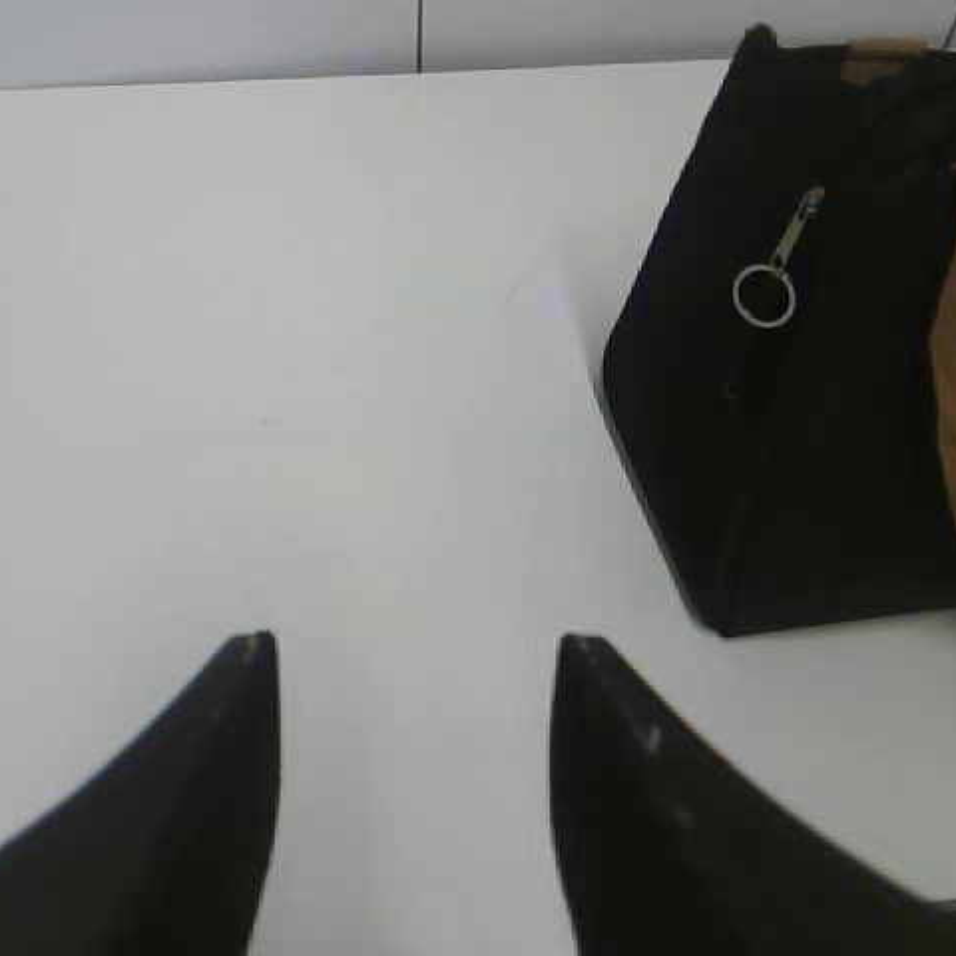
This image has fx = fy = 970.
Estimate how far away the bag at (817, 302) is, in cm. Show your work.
Actual size ≈ 21.2 cm
Opposite edges: (817, 46), (817, 622)
Apparent size = 622 - 46 = 576 px
Depth = focal length * actual size / apparent size = 970 * 21.2 / 576 = 35.7 cm
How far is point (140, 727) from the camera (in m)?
0.36
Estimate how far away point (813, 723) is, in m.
0.36
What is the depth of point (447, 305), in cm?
53.4
